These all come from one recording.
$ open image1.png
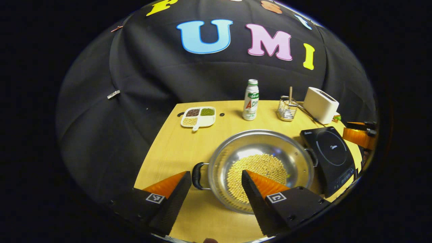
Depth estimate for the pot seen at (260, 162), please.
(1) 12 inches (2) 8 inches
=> (1)
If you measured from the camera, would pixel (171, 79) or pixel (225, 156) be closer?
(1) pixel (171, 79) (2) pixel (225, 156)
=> (2)
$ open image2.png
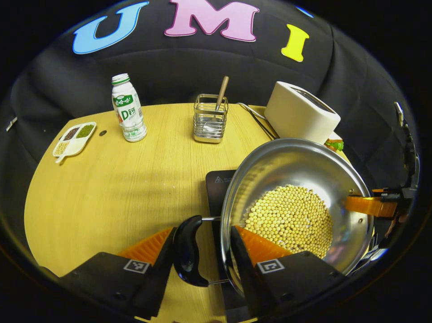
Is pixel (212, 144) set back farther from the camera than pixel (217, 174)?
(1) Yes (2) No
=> (1)
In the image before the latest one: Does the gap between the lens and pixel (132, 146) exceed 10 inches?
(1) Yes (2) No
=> (1)
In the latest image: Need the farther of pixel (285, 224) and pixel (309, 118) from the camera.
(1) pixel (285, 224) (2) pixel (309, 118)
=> (2)
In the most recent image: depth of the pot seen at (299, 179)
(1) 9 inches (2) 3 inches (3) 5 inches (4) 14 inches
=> (1)
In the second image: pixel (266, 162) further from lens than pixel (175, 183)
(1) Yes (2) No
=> (2)
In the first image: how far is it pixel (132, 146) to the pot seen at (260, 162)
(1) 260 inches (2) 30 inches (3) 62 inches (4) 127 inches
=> (2)
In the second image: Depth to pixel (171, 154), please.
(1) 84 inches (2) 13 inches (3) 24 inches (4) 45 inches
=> (2)
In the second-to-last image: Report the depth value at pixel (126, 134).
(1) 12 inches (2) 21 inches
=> (2)
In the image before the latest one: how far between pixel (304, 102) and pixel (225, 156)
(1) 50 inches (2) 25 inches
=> (2)
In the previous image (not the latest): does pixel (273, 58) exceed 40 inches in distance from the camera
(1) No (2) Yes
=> (1)
